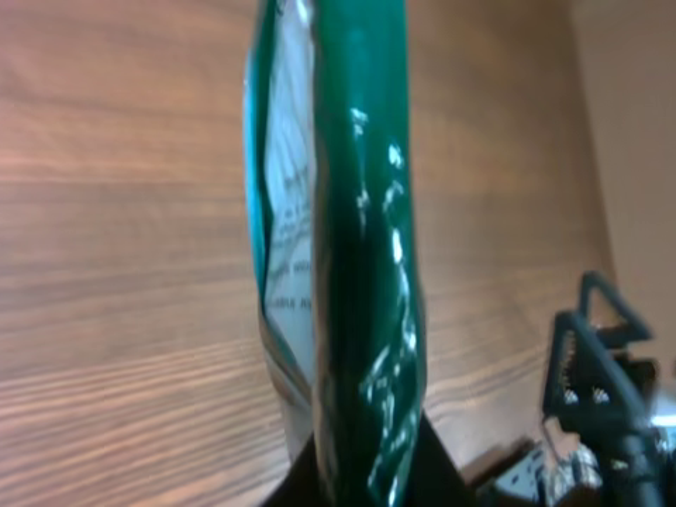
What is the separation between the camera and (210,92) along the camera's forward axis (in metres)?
0.381

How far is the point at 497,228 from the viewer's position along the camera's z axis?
607 mm

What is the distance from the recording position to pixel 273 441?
37.7 centimetres

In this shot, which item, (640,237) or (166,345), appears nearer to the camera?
(166,345)

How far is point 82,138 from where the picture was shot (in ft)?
1.054

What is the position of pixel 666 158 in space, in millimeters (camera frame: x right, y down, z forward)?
(589, -171, 768)

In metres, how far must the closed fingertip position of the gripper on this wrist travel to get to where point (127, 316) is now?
0.275

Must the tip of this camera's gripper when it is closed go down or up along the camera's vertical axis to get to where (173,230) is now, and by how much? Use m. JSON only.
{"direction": "up", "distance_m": 0.051}

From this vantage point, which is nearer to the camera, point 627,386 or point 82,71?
point 627,386

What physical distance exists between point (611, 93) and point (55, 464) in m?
0.978

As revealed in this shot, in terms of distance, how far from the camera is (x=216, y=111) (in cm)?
38.1

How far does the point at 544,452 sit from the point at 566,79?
2.099 ft

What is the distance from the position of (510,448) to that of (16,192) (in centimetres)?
58.0

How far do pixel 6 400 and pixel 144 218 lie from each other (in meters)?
0.136

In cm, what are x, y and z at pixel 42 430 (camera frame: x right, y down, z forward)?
(-17.8, 10.7, 28.9)

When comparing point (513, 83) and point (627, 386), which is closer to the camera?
point (627, 386)

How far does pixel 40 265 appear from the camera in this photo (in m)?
0.298

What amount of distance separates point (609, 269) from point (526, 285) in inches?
12.12

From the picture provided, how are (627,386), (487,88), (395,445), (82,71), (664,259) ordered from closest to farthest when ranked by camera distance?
1. (395,445)
2. (627,386)
3. (82,71)
4. (487,88)
5. (664,259)

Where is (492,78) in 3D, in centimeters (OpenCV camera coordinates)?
(22.3, -25.4, 64.4)

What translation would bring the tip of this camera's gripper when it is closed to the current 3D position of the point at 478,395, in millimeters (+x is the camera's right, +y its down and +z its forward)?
(163, 138, 446)

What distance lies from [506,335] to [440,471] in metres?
0.577

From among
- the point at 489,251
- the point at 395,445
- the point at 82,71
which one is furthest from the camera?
the point at 489,251

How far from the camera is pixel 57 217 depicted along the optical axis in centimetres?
30.7

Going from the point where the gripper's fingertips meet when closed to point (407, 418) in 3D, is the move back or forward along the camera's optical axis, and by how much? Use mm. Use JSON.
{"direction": "back", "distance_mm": 31}

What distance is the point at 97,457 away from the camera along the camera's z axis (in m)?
0.304

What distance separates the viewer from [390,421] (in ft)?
0.204
